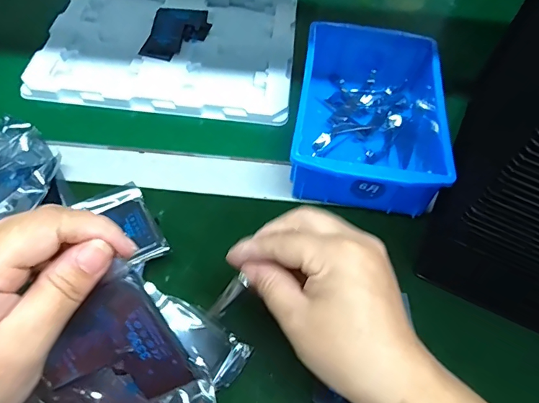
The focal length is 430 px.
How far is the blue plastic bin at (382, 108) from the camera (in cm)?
41.4
